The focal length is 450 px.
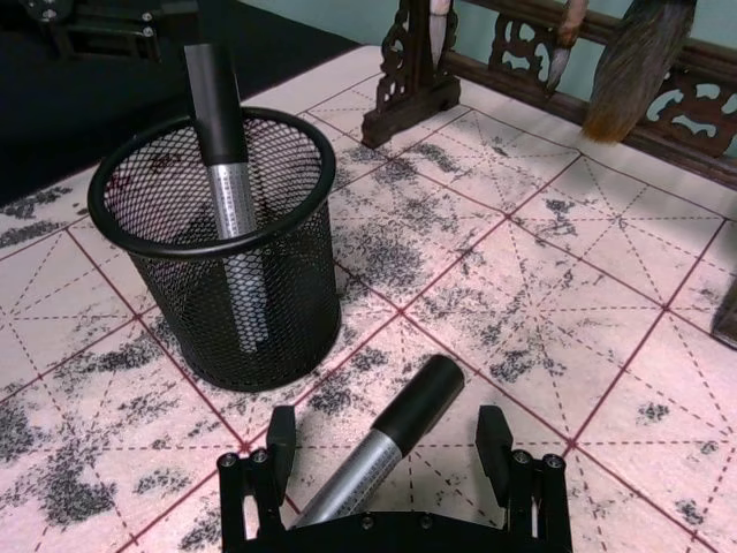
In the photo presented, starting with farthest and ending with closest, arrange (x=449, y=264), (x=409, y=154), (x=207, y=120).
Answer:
(x=409, y=154) → (x=449, y=264) → (x=207, y=120)

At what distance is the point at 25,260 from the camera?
0.264 metres

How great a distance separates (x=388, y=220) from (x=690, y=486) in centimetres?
20.1

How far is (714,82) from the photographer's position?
21.2cm

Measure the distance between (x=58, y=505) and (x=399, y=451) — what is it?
137 mm

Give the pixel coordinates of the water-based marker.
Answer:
(365, 462)

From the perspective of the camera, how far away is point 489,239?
0.912ft

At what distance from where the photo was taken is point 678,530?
0.173m

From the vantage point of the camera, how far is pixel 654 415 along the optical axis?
0.666 ft

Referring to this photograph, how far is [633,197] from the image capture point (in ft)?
0.988

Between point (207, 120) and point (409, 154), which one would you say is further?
point (409, 154)

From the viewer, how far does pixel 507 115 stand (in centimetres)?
37.2

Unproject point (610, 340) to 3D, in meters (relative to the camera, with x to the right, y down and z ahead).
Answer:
(0.123, 0.032, 0.229)

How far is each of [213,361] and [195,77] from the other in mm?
114

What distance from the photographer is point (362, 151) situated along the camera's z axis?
340 mm

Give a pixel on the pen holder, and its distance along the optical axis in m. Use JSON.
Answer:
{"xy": [276, 303], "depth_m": 0.177}

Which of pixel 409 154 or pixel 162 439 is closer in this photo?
pixel 162 439

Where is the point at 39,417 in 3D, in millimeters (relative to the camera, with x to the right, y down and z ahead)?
(-149, 63, 202)

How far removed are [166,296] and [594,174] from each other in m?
0.290
